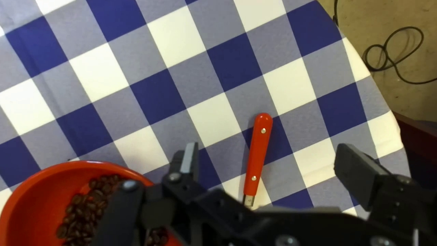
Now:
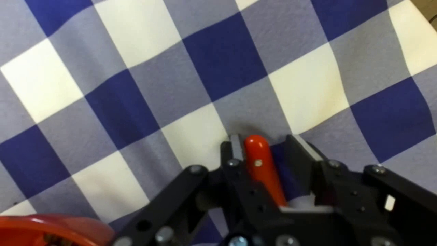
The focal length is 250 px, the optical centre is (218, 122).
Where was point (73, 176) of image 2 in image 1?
[114, 142]
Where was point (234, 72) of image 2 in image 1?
[240, 73]
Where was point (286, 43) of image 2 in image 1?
[276, 55]
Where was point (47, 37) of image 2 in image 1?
[107, 42]
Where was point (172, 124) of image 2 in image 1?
[195, 106]
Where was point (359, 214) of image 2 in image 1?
on the gripper
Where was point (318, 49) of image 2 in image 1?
[295, 61]
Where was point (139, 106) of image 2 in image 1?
[171, 93]
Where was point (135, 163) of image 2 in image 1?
[165, 134]
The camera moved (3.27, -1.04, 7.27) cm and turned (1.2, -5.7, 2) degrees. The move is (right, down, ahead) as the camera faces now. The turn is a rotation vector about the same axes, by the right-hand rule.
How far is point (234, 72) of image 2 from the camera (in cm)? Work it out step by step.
Same point in image 1: (240, 73)
Lens distortion: small
Without the rotation = (240, 73) rotated by (-1.2, 5.7, -2) degrees = (264, 77)
Disparity in x = 264 − 234 = 30 px
Pixels from centre = 264 − 218 = 46 px
Depth = (focal length × move right − pixels from centre × move ahead) ÷ disparity = (250 × 3.27 − 46 × 7.27) ÷ 30 = (817.5 − 334.42) ÷ 30 = 483.08 ÷ 30 = 16.1 cm
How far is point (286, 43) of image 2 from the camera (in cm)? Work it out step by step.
Same point in image 1: (276, 55)
Lens distortion: small
Without the rotation = (276, 55) rotated by (-1.2, 5.7, -2) degrees = (300, 56)
Disparity in x = 300 − 286 = 14 px
Pixels from centre = 300 − 218 = 82 px
Depth = (focal length × move right − pixels from centre × move ahead) ÷ disparity = (250 × 3.27 − 82 × 7.27) ÷ 14 = (817.5 − 596.14) ÷ 14 = 221.36 ÷ 14 = 15.8 cm
